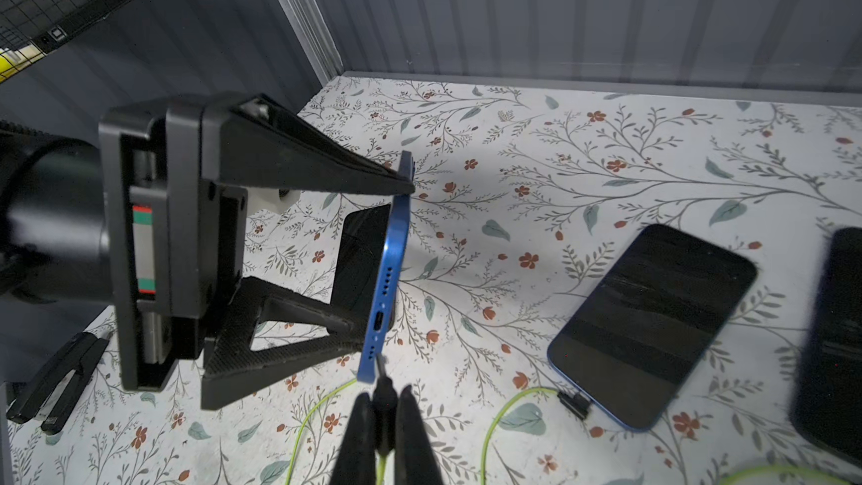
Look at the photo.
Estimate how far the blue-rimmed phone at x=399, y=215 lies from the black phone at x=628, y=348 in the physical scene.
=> 0.218 m
